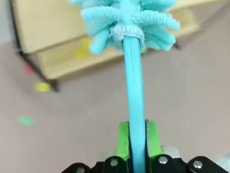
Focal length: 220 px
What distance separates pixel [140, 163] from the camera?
12.1 cm

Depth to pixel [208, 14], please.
72.9 cm

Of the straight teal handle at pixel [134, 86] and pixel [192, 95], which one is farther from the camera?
pixel [192, 95]

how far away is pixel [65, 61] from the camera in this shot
46.9 cm

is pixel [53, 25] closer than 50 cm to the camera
yes

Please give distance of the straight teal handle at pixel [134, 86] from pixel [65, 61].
37.1 cm

